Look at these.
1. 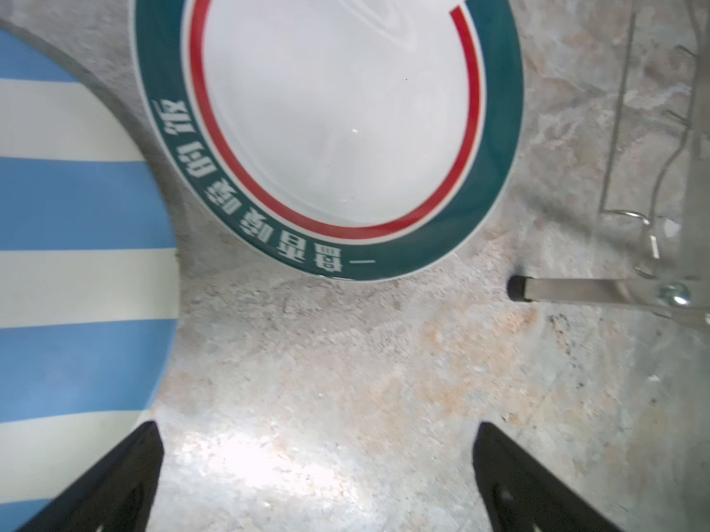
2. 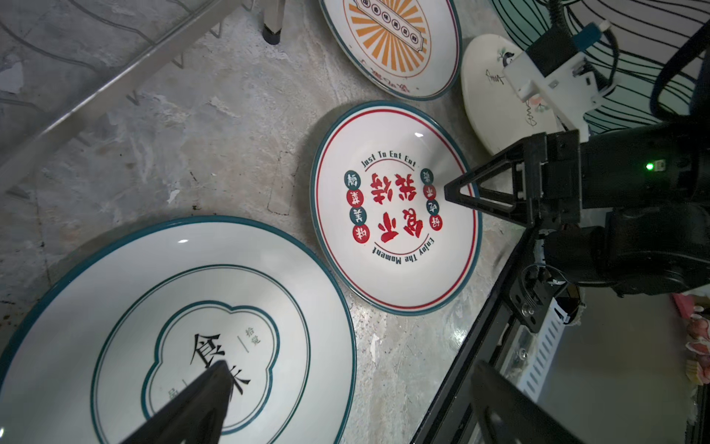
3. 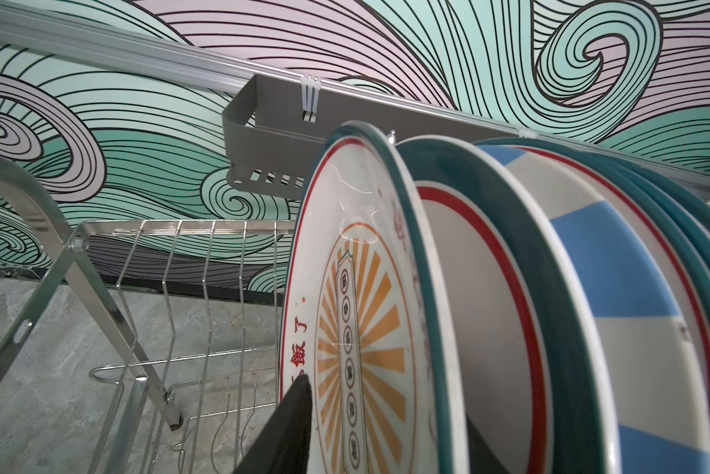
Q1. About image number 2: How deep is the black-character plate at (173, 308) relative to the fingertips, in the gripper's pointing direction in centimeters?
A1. 7.3

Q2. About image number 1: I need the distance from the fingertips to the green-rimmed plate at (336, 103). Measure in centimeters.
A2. 14.5

